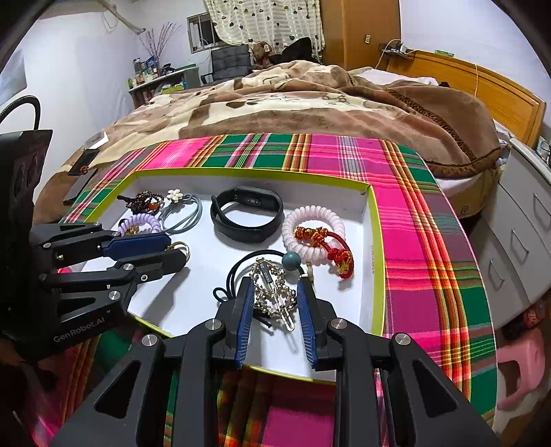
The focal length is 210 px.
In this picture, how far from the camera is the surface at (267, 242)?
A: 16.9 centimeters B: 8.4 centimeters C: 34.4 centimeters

A

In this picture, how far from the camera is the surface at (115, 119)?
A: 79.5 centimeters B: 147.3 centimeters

B

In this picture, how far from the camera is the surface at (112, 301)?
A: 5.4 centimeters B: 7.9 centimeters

B

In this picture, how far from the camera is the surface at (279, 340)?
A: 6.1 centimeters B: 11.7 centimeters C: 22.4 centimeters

B

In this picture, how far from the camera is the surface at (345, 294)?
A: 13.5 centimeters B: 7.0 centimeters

A

